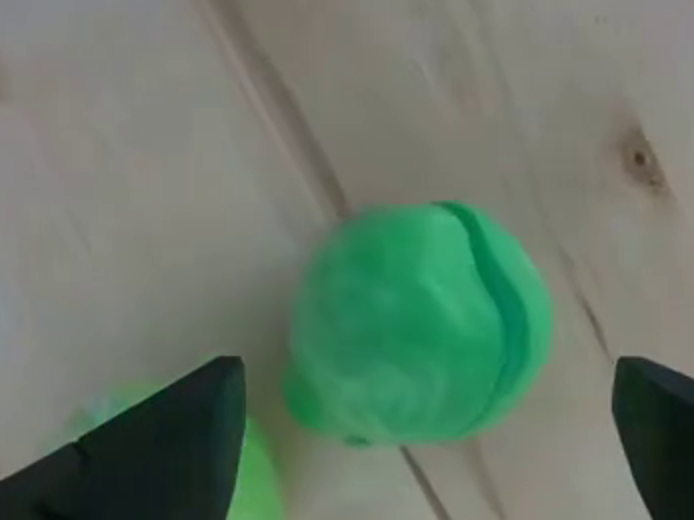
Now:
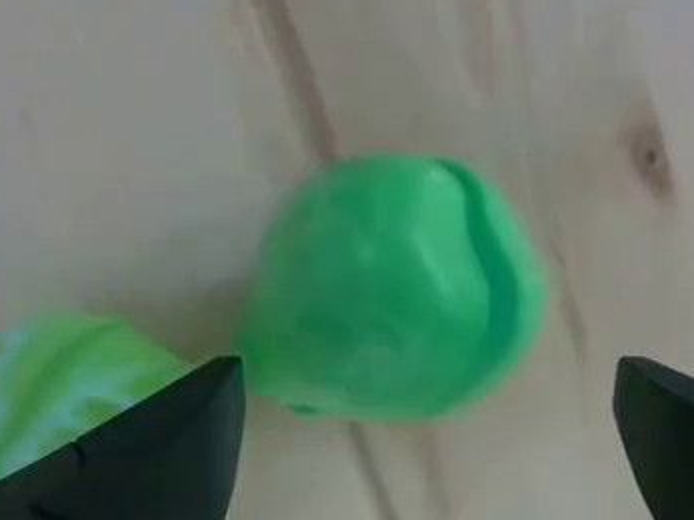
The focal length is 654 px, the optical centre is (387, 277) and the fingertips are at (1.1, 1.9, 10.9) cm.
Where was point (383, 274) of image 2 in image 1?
[401, 316]
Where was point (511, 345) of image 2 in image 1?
[527, 359]
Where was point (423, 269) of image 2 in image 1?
[434, 302]
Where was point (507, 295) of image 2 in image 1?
[515, 317]
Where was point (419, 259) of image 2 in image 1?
[430, 294]
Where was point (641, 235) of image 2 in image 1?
[643, 233]
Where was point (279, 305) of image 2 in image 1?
[313, 355]
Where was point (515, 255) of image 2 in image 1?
[519, 279]
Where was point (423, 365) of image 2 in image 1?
[448, 387]
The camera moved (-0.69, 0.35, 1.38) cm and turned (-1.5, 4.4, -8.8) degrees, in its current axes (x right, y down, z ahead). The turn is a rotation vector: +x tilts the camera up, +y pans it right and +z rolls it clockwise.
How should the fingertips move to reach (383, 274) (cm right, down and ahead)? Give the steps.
Match in image 1: (401, 316)
Lens distortion: small
With the camera's turn undone = (401, 316) rotated by (1.5, -4.4, 8.8) degrees = (346, 297)
Shift in x = 346 − 383 = -37 px
Pixels from centre = 346 − 387 = -41 px
Depth = (focal length × move right − pixels from centre × move ahead) / shift = (654 × (-0.69) − (-41) × 1.38) / (-37) = (-451.26 − (-56.58)) / (-37) = -394.68 / (-37) = 10.7 cm
Right of the camera = (x − centre x) × depth / focal length = (383 − 387) × 10.7 / 654 = -0.1 cm
Down from the camera = (y − centre y) × depth / focal length = (274 − 277) × 10.7 / 654 = 0.0 cm
From the fingertips = (right, down, depth) − fingertips = (-0.1, 0.0, 10.7) − (1.1, 1.9, 10.9) = (-1.2, -1.9, -0.2) cm
If I closed now, would that point be between the fingertips? no
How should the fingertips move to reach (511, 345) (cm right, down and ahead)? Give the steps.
Match in image 1: (527, 359)
Lens distortion: small
With the camera's turn undone = (527, 359) rotated by (1.5, -4.4, 8.8) degrees = (462, 357)
Shift in x = 462 − 511 = -49 px
Pixels from centre = 462 − 387 = 75 px
Depth = (focal length × move right − pixels from centre × move ahead) / shift = (654 × (-0.69) − 75 × 1.38) / (-49) = (-451.26 − 103.5) / (-49) = -554.76 / (-49) = 11.3 cm
Right of the camera = (x − centre x) × depth / focal length = (511 − 387) × 11.3 / 654 = 2.1 cm
Down from the camera = (y − centre y) × depth / focal length = (345 − 277) × 11.3 / 654 = 1.2 cm
From the fingertips = (right, down, depth) − fingertips = (2.1, 1.2, 11.3) − (1.1, 1.9, 10.9) = (1.0, -0.7, 0.4) cm
If I closed now, would that point be between the fingertips? maybe
